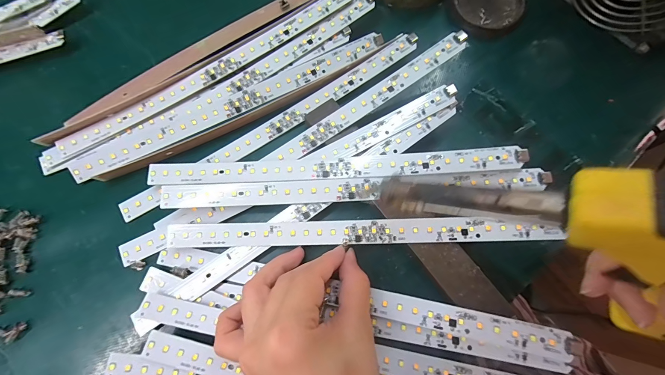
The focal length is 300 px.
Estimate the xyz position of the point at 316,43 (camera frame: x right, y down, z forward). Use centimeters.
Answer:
(-1.4, -13.0, 26.7)

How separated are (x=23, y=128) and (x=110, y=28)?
120 mm

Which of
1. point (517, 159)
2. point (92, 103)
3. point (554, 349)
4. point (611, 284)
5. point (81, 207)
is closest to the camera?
point (611, 284)

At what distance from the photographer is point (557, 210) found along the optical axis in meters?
0.128

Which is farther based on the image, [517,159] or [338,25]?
[338,25]

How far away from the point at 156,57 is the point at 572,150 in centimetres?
38.1

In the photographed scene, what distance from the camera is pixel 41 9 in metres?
0.281

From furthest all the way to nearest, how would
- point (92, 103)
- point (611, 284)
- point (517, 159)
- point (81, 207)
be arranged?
point (92, 103)
point (81, 207)
point (517, 159)
point (611, 284)

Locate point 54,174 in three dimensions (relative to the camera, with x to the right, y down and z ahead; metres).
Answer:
(-0.229, -0.011, 0.246)

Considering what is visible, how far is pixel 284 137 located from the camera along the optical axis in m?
0.250

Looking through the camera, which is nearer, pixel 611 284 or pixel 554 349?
pixel 611 284

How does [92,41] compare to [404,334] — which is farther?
[92,41]

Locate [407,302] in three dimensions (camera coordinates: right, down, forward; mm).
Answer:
(51, 78, 202)

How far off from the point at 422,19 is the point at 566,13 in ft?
0.457

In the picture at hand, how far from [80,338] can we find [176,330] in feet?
0.236

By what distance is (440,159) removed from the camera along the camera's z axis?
0.225 metres

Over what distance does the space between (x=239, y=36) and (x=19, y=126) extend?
0.208 m

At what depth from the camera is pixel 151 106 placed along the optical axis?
0.844 ft

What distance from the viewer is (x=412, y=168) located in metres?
0.226

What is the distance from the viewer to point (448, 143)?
0.251 m

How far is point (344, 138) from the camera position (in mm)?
238

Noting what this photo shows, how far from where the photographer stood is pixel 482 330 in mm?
189

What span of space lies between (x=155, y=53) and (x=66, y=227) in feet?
0.557
